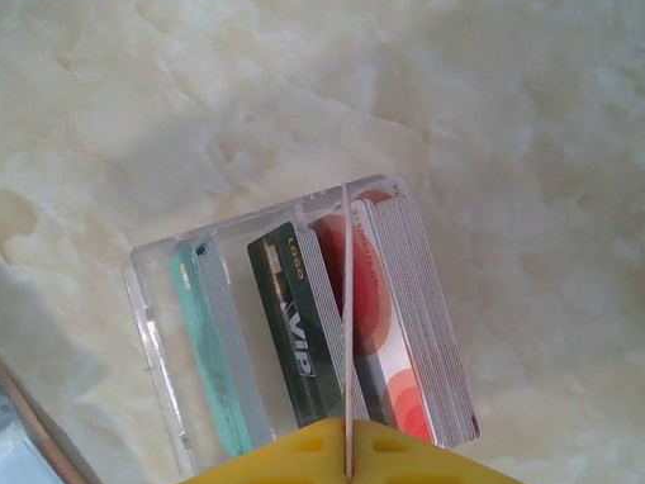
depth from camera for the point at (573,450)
~244 mm
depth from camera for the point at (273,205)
~242 mm
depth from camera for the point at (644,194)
~257 mm
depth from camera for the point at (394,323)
~161 mm
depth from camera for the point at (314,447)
~80 mm
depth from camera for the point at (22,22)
~241 mm
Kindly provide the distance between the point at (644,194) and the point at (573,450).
~139 mm
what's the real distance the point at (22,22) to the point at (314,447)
~254 mm
